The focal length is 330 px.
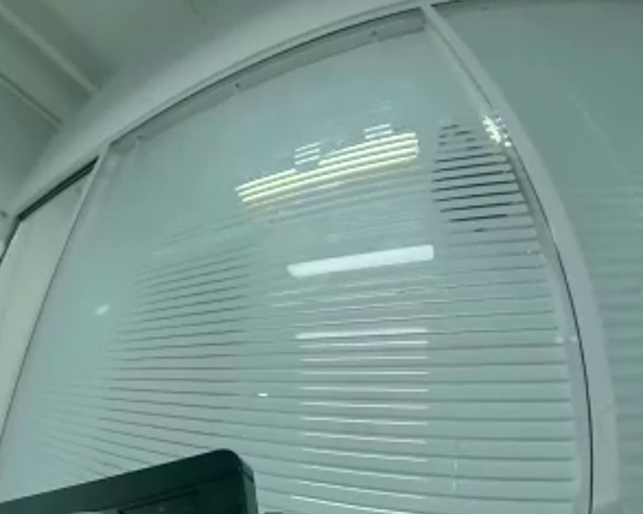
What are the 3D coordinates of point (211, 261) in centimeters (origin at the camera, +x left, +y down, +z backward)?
(21.8, 0.3, -65.0)

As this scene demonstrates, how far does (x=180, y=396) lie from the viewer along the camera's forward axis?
0.482 m

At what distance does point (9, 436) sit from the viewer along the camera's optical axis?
508 millimetres

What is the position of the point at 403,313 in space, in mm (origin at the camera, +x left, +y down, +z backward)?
(-114, 74, -472)

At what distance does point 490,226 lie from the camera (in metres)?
0.515

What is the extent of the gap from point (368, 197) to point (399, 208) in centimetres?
6.1

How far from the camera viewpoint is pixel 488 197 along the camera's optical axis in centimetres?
54.4

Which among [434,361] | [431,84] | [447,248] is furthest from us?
[431,84]

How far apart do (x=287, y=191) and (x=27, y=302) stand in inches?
43.50

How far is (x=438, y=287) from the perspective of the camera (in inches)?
18.97

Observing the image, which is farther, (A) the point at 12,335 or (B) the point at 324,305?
(A) the point at 12,335

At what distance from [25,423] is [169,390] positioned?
499 millimetres

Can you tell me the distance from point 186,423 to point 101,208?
866 mm

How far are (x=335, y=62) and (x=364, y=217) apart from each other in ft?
2.019

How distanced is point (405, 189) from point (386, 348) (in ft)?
0.939

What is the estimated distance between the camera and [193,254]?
26.76 inches

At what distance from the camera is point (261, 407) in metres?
0.441

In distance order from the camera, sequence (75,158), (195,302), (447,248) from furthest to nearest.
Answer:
(75,158)
(195,302)
(447,248)

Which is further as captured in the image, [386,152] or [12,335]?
[12,335]

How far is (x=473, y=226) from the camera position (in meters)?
0.524

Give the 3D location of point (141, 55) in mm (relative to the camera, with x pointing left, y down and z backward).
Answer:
(1025, -1377, -1873)

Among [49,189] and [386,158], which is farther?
[49,189]

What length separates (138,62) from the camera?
1.791 metres
